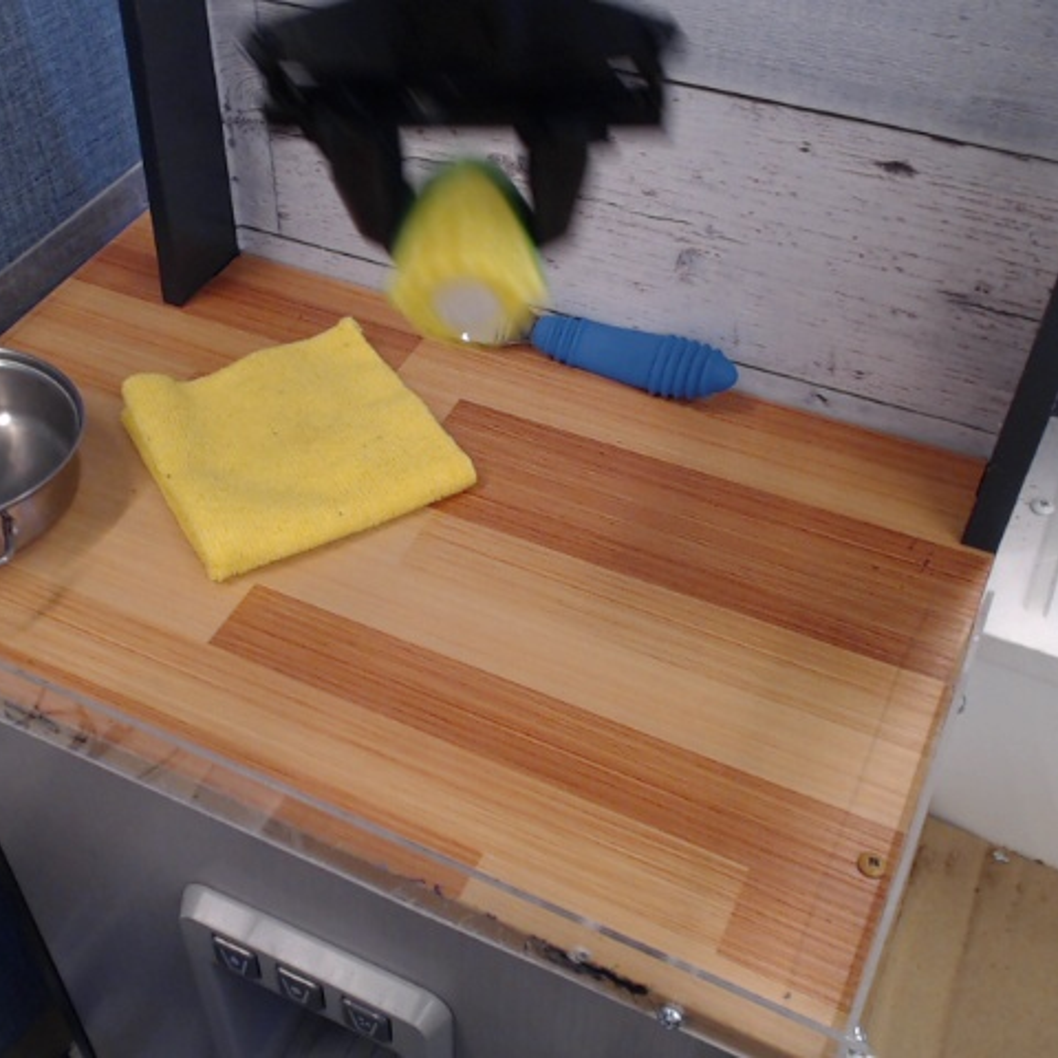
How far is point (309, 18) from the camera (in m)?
0.324
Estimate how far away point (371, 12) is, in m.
0.323
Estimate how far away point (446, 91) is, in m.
0.314
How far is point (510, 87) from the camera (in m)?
0.334
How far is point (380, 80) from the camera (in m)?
0.317
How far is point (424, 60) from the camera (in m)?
0.309
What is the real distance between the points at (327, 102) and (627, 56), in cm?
7.4
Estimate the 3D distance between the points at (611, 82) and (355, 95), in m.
0.063
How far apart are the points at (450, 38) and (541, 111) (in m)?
0.037
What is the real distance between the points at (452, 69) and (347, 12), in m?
0.034
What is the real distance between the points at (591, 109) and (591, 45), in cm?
1.6
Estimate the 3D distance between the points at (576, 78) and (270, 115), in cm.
7.7
